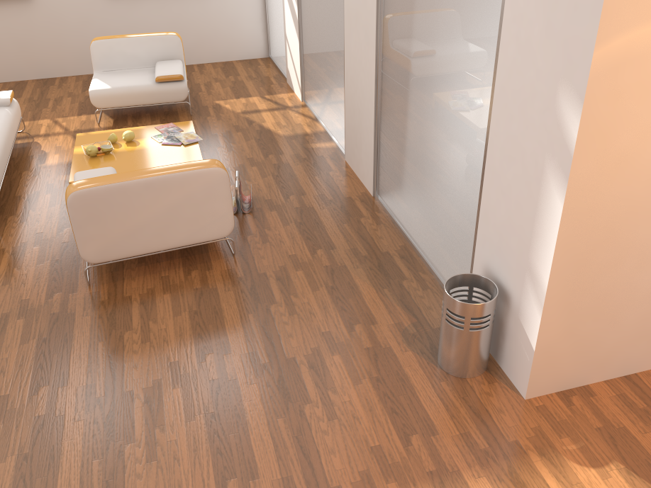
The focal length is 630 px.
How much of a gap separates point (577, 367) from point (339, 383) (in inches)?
43.9

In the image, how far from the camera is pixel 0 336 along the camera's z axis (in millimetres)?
3408

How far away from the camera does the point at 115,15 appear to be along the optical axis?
7302mm

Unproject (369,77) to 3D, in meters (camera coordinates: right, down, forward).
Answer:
(0.30, -1.15, 4.34)

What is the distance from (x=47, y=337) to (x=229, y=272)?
1077 millimetres

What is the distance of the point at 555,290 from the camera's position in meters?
2.61

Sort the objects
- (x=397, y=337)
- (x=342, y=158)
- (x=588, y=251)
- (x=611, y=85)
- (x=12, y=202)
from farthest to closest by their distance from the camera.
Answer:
(x=342, y=158), (x=12, y=202), (x=397, y=337), (x=588, y=251), (x=611, y=85)

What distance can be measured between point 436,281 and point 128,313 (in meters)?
1.79

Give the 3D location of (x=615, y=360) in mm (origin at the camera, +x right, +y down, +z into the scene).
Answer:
(1367, 552, 2964)

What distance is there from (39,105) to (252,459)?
532 cm

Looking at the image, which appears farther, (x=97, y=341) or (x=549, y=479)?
(x=97, y=341)

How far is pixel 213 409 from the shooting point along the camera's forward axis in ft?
9.59

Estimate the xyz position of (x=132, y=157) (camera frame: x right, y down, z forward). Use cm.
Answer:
(-154, -69, 503)

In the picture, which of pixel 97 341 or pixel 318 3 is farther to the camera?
pixel 318 3

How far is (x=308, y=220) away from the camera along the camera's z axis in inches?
173

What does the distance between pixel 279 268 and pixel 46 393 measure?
1.48 meters

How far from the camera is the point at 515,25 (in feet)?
8.19

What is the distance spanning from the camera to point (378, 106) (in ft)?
14.1

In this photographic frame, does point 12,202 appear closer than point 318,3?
Yes

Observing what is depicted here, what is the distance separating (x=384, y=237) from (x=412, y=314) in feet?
2.74

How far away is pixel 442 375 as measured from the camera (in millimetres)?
3077

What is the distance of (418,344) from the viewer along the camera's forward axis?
3.27 m

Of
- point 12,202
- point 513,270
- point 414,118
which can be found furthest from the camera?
point 12,202
